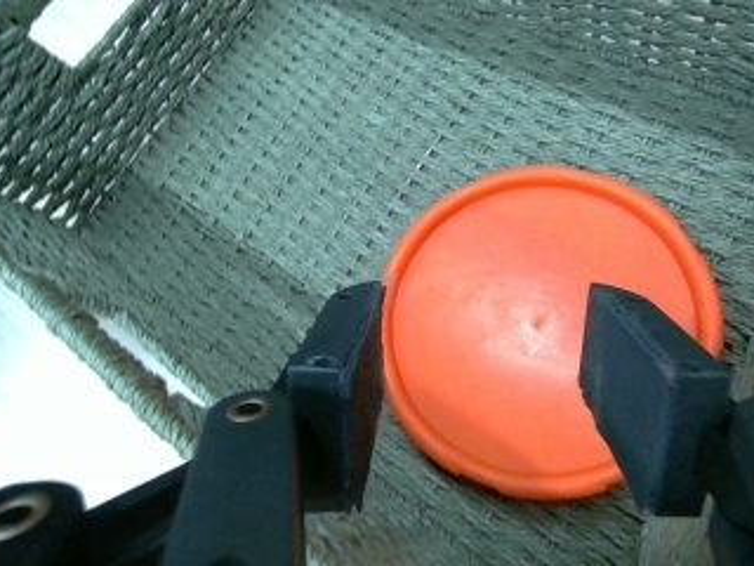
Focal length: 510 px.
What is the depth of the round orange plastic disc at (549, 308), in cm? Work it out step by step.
True span ≈ 14.7 cm
Opposite edges: (435, 458), (638, 192)
Apparent span = √((638 − 435)² + (458 − 192)²) = 335 px
Depth = focal length × true span ÷ apparent span = 510 × 14.7 ÷ 335 = 22.4 cm
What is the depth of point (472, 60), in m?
0.30
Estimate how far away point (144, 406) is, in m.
0.15
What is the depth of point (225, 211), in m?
0.32
